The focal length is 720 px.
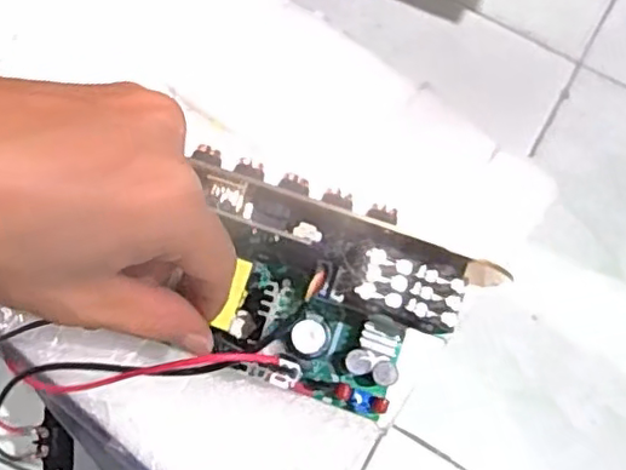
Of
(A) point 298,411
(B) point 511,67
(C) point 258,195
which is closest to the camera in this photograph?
(C) point 258,195

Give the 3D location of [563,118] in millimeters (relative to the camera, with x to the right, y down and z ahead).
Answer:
(231, -110, 721)

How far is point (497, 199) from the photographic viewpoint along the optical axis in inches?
13.21

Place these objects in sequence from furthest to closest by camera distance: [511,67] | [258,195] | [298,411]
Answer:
[511,67] → [298,411] → [258,195]

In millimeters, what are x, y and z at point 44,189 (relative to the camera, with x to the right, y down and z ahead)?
(-70, -12, 179)

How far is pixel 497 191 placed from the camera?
336 millimetres

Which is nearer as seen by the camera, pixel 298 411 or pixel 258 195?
pixel 258 195

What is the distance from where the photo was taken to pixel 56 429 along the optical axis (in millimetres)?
417

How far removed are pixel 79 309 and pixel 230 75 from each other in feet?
0.583

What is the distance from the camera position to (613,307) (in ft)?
2.203

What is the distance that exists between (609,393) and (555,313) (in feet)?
0.255

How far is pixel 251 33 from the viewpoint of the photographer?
35.4 centimetres

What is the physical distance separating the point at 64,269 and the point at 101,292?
0.94 inches

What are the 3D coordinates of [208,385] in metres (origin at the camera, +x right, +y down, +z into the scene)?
(-0.045, 0.063, 0.298)

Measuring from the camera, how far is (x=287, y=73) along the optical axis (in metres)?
0.348

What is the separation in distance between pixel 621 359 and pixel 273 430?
1.507 ft

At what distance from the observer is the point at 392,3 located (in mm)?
737

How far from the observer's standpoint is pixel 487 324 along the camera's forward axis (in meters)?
0.650

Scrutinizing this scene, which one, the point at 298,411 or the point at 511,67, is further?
the point at 511,67

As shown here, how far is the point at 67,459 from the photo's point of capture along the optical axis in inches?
16.42

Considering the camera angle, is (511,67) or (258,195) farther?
(511,67)

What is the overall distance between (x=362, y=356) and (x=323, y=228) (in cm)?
5.7

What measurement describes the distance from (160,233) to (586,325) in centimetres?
55.5
